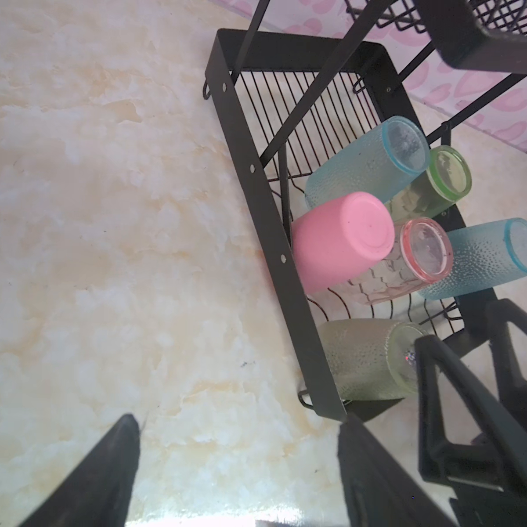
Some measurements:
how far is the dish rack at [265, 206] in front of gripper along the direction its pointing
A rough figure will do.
233 mm.

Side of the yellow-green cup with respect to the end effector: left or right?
Right.

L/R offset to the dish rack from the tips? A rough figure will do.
Right 29 mm.

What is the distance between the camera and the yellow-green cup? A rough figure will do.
246 mm.

